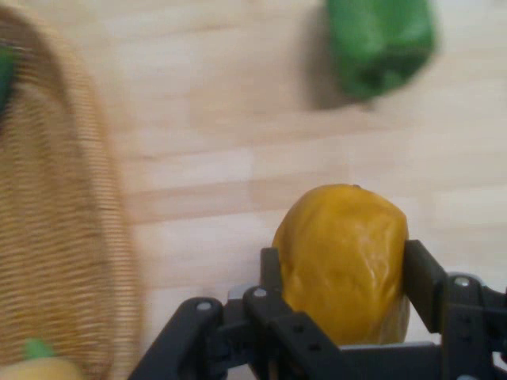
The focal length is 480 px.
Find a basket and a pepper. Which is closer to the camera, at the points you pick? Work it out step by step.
Basket: pixel (69, 289), depth ~ 34.7 cm
Pepper: pixel (383, 39), depth ~ 27.9 cm
Comparison: 27.9 < 34.7
Answer: pepper
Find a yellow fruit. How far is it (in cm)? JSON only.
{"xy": [341, 239], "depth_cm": 16.8}
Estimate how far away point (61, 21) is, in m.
0.383
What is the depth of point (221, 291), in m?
0.334
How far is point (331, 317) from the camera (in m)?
0.161
